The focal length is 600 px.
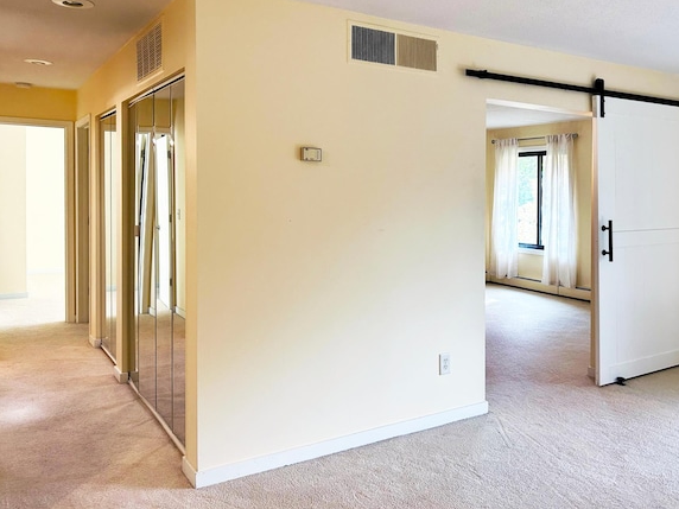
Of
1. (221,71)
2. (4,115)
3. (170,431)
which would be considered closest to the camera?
(221,71)

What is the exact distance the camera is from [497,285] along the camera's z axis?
9323 millimetres

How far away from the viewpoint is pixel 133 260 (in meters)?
4.28

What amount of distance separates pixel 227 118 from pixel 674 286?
12.9 feet

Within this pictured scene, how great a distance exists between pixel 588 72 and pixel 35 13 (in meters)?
3.60

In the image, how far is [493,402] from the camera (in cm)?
403

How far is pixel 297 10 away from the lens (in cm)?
302

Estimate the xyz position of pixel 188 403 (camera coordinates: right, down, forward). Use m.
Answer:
(-0.75, 0.75, 3.01)

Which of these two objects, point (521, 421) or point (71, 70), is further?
point (71, 70)

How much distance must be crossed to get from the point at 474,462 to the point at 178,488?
1.49 meters

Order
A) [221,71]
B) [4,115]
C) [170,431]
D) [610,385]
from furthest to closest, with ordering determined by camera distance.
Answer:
[4,115] > [610,385] > [170,431] > [221,71]

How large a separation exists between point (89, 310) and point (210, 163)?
12.3ft

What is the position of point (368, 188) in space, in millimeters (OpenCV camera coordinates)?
(162, -371, 3320)

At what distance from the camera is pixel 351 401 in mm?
3320

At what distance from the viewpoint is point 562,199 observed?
8167mm

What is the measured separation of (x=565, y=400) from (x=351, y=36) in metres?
2.78

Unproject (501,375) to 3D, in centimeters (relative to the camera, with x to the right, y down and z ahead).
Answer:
(126, 94, 464)

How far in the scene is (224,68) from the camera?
2.85 metres

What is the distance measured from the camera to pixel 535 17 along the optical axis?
3.24 meters

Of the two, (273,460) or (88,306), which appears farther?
(88,306)

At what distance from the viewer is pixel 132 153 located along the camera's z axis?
4.18m

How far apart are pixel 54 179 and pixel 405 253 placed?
8.65 metres
